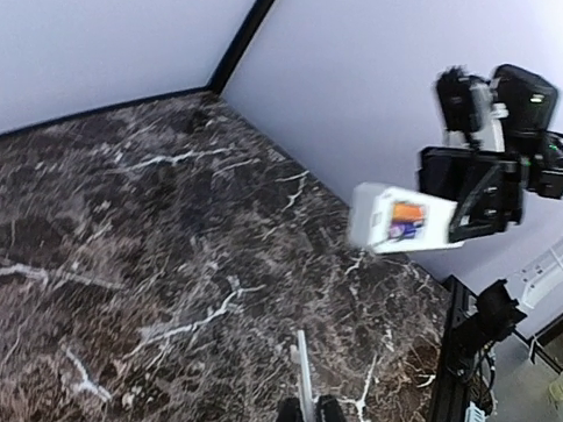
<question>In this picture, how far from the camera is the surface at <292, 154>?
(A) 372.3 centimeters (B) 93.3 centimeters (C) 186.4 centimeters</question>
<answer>B</answer>
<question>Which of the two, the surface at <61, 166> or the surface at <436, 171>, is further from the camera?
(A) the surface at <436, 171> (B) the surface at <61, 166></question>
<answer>B</answer>
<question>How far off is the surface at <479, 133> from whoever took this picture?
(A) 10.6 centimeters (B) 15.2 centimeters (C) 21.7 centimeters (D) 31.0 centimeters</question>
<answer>D</answer>
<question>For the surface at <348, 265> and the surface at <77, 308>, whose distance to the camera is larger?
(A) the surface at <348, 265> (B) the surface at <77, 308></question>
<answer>A</answer>
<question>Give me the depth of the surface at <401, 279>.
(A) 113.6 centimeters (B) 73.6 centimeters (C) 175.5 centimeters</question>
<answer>B</answer>
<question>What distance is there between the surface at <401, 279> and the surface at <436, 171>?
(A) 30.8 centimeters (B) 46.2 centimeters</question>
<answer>B</answer>
